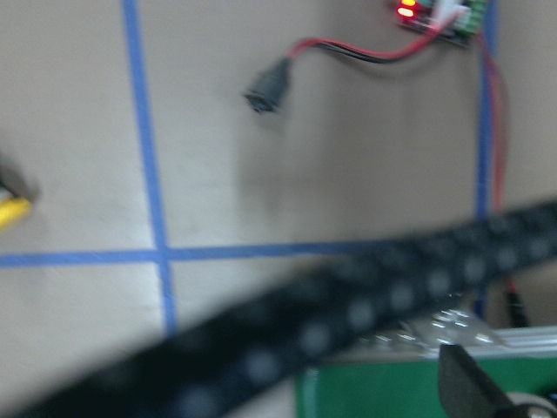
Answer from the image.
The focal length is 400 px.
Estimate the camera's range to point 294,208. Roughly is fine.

30 cm.

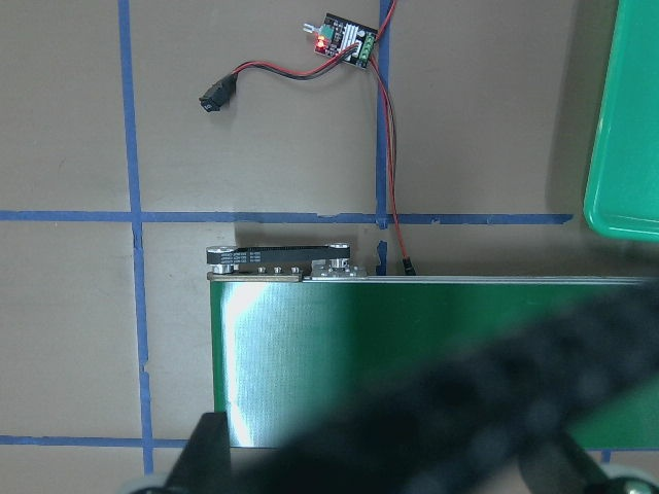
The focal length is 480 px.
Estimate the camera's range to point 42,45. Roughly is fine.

44 cm.

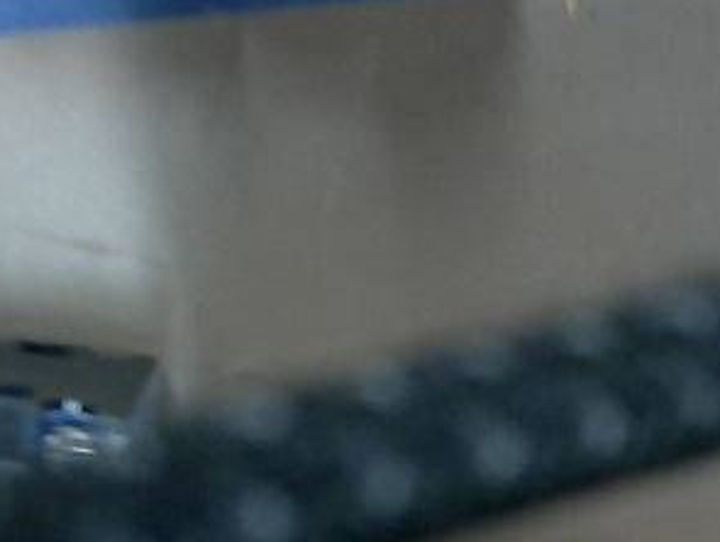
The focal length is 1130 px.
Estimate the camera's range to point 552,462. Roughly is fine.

17 cm.

